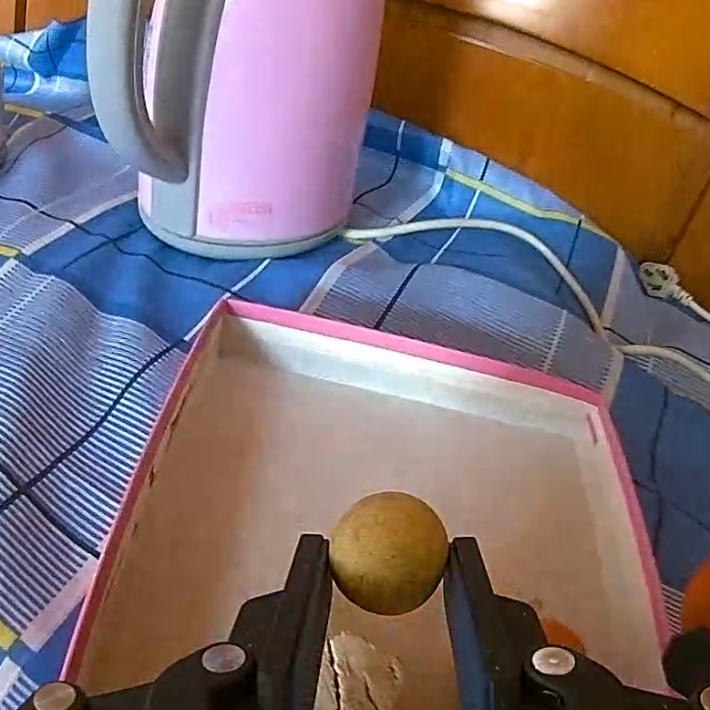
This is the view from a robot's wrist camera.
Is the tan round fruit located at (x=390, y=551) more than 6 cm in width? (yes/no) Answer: No
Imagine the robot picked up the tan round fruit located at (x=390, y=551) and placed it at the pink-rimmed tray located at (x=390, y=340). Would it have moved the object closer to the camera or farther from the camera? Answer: farther
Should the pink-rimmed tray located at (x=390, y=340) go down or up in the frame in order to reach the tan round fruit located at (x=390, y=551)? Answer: down
